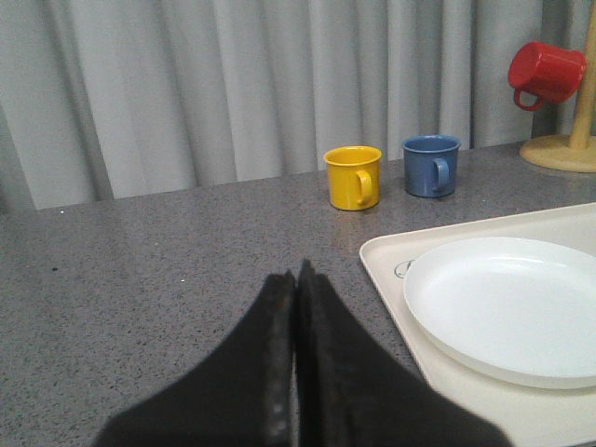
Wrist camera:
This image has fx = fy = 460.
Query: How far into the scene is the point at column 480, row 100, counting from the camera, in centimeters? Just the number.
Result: 79.4
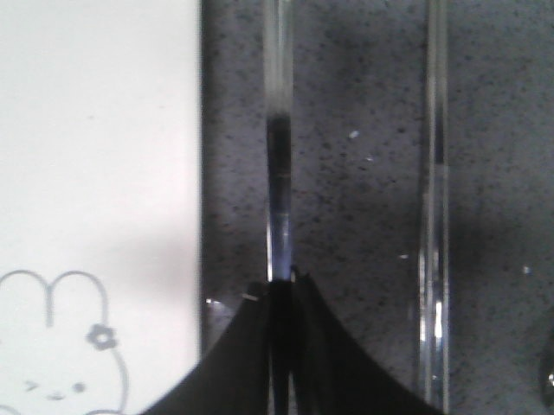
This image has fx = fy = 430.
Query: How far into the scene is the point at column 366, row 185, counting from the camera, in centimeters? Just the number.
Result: 17.9
